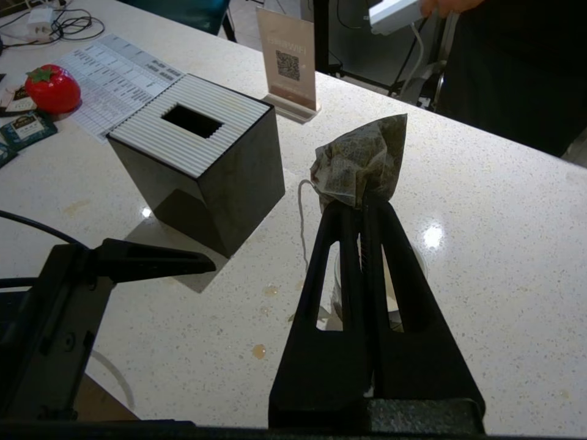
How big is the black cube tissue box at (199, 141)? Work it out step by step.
Real span ~ 19.4 cm
Edge pixels: (162, 92), (260, 221)
Span in the image = sqrt((260 - 162)**2 + (221 - 92)**2) = 162 px
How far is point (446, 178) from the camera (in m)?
0.569
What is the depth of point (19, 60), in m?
0.783
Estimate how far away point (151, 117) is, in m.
0.435
